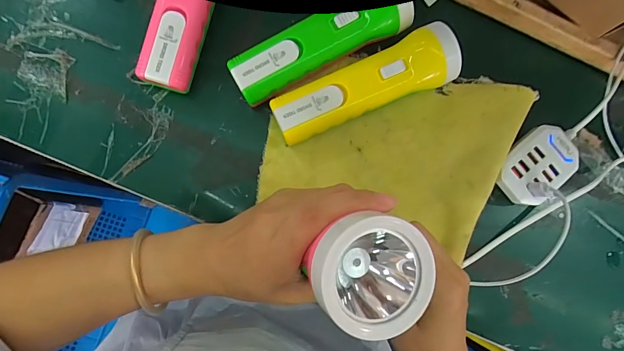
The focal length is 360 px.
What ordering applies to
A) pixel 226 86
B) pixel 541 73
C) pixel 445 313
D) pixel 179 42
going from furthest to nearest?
pixel 541 73, pixel 226 86, pixel 179 42, pixel 445 313

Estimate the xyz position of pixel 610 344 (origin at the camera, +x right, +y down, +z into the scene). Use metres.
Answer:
(0.281, 0.159, 0.335)

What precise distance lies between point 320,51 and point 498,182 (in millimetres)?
195

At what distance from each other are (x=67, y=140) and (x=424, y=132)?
31.9cm

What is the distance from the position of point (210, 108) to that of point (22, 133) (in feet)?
0.530

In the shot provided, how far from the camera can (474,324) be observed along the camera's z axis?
0.328 metres

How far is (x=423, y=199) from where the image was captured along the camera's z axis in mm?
323

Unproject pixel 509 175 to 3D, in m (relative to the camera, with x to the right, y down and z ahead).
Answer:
(0.175, 0.000, 0.316)

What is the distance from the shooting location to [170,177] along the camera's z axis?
31.5cm

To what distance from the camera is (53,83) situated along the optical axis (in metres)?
0.313

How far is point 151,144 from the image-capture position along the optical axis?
12.45 inches

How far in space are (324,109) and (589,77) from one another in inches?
10.32

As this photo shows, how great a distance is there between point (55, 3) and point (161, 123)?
0.144 meters

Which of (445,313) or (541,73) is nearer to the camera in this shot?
(445,313)

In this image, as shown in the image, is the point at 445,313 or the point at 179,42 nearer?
the point at 445,313

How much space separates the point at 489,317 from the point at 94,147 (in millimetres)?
387

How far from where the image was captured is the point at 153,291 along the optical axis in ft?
0.774

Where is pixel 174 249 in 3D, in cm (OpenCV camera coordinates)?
(-9.4, 5.0, 24.3)

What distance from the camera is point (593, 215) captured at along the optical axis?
34.5cm

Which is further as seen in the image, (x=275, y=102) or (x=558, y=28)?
(x=558, y=28)

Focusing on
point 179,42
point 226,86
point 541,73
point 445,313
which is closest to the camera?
point 445,313

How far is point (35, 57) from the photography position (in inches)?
12.25

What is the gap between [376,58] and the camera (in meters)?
0.300
